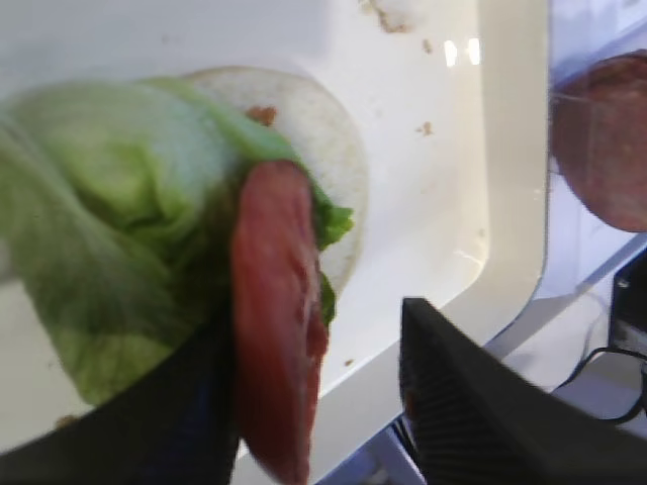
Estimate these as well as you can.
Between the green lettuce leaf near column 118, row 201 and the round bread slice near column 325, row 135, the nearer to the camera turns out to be the green lettuce leaf.
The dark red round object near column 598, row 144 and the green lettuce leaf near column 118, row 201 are 184 mm apart.
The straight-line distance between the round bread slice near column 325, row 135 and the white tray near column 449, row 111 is 67 mm.
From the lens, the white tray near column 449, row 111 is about 193 mm away.
